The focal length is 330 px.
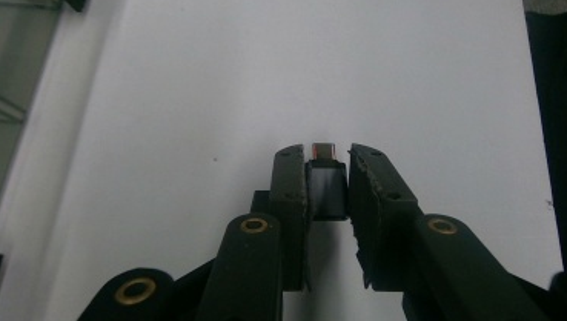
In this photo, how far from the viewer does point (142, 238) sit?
0.12 metres

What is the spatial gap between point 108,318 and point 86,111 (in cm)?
10.0

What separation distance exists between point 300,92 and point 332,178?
0.06 meters

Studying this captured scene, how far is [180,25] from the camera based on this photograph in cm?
13.9

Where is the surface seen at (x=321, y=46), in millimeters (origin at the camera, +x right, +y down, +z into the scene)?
(16, -48, 139)

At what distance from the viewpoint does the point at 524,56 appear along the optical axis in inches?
5.64

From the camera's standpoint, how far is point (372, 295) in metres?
0.12

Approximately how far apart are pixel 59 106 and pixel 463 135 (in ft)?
0.52

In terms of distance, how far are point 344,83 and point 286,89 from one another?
24mm

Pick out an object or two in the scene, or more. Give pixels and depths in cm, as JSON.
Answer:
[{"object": "small dark block", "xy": [326, 191], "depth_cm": 9.0}]

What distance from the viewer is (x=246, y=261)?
0.06 m

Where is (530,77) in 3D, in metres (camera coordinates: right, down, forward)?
(0.109, -0.037, 0.141)

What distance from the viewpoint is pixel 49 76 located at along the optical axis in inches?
5.15

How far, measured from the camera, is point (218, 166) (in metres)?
0.12

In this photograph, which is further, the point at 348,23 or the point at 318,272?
the point at 348,23

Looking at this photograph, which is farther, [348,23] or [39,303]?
[348,23]

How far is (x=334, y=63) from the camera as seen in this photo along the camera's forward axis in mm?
138
